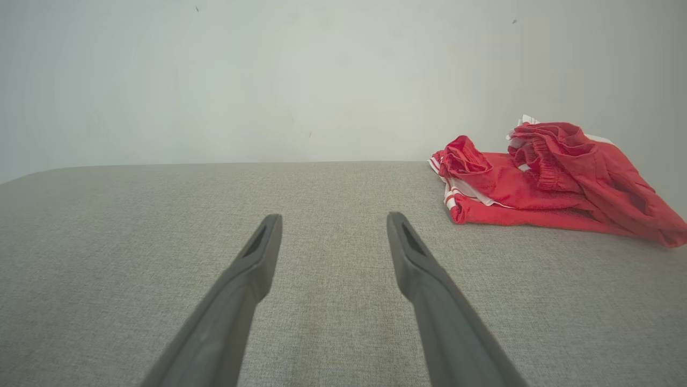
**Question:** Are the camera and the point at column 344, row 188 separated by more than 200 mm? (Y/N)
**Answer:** Y

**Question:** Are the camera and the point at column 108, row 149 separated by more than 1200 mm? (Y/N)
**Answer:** N

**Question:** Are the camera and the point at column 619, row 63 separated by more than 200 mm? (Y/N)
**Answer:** Y

